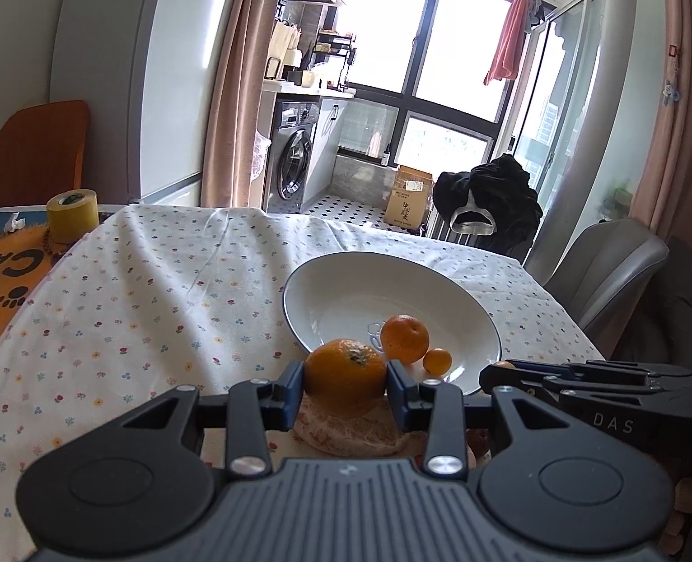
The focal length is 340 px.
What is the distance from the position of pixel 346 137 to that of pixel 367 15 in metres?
1.152

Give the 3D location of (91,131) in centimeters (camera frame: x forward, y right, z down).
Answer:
(70.4, -74.9, -44.7)

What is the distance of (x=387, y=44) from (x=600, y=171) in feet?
6.893

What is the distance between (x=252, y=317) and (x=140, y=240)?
189 mm

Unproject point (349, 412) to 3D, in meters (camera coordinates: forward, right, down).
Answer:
(0.132, 0.002, 0.054)

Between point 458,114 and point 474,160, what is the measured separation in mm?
427

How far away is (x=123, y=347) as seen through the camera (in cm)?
23.1

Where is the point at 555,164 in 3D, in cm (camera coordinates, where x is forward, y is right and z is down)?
(129.3, 98.6, -55.2)

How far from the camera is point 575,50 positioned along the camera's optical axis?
1042 mm

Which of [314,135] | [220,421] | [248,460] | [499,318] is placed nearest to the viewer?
[248,460]

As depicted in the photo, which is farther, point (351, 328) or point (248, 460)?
point (351, 328)

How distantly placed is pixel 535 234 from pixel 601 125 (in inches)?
22.33

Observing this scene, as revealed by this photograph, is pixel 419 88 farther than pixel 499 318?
Yes

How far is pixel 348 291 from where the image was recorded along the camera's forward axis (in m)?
0.350

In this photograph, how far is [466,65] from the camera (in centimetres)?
214.0

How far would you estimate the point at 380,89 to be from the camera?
244.4cm

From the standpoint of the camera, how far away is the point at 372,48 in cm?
231.7

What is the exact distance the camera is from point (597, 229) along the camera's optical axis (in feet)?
3.330

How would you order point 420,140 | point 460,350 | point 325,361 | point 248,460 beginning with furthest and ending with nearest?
1. point 420,140
2. point 460,350
3. point 325,361
4. point 248,460

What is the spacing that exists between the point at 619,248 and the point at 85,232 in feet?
4.665

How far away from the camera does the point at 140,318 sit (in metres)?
0.265

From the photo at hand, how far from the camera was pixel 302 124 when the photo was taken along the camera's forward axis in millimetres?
1751

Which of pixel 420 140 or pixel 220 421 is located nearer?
pixel 220 421
